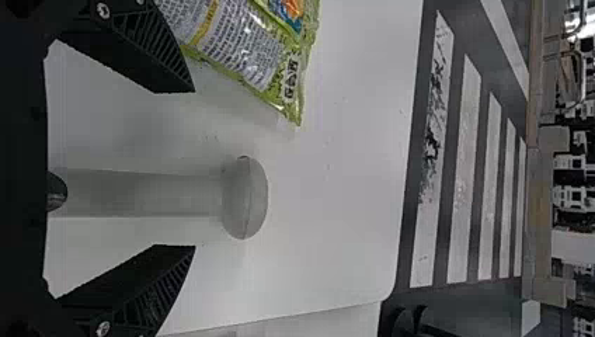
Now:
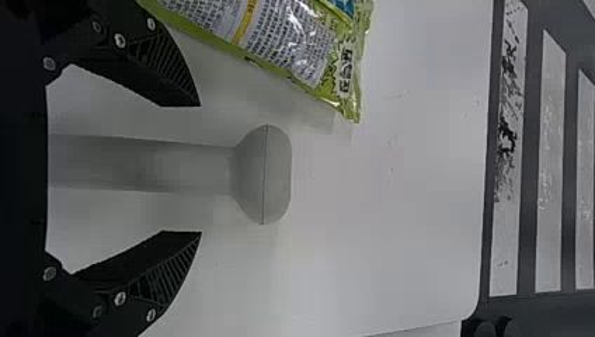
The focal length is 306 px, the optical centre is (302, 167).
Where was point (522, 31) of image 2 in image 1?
[448, 53]
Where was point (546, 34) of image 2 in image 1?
[466, 57]
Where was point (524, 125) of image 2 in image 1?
[446, 136]
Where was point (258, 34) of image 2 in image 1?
[215, 40]
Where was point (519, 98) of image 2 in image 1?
[443, 112]
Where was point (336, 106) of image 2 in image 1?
[280, 109]
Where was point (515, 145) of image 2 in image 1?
[438, 153]
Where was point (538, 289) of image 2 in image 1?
[448, 281]
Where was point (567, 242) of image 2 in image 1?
[474, 239]
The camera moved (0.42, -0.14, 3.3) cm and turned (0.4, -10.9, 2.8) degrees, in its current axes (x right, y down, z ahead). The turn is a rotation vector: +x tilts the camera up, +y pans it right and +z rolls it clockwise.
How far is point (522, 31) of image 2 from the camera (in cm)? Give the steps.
In image 1: (448, 53)
Lens distortion: small
Corrected for the turn = (448, 53) rotated by (-0.4, 10.9, -2.8) degrees = (520, 33)
Shift in x = 520 − 522 = -2 px, too small to triangulate
Depth by eye ≈ 241.9 cm
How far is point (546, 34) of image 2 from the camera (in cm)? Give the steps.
In image 1: (466, 57)
Lens distortion: small
Corrected for the turn = (466, 57) rotated by (-0.4, 10.9, -2.8) degrees = (543, 35)
Shift in x = 543 − 546 = -3 px, too small to triangulate
Depth by eye ≈ 270.2 cm
